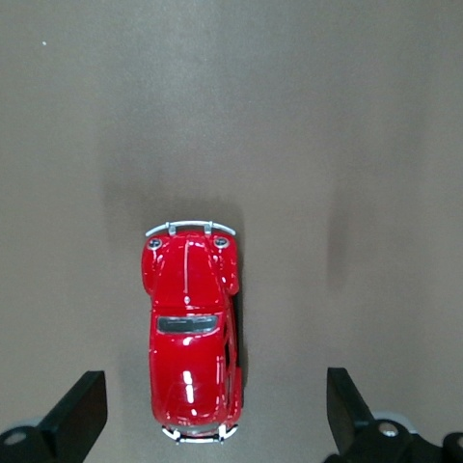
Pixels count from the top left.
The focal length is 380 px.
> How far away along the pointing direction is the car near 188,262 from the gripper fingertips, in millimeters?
8 millimeters
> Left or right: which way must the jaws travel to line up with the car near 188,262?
left
